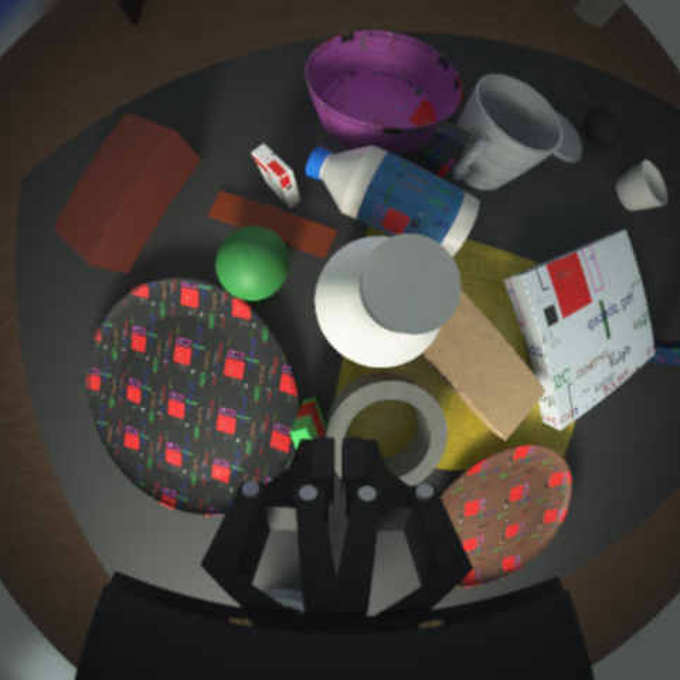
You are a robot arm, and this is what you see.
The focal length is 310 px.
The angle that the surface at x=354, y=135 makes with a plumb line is 9 degrees.
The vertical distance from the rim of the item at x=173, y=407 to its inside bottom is 16 millimetres.
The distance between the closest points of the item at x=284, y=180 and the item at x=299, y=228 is 6 millimetres.
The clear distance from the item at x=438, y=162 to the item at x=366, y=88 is 16 millimetres.
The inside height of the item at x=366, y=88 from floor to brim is 63 millimetres.
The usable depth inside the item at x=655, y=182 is 61 millimetres.
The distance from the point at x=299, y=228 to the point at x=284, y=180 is 61 millimetres.
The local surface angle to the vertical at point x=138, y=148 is 90 degrees.
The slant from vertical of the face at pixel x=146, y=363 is 90 degrees.
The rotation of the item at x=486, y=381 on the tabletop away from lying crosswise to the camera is 43 degrees.
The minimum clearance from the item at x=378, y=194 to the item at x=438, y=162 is 5 millimetres.
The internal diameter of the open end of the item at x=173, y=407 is 258 millimetres.
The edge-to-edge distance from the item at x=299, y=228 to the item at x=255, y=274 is 10 millimetres.
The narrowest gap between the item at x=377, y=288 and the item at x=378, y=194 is 40 millimetres.
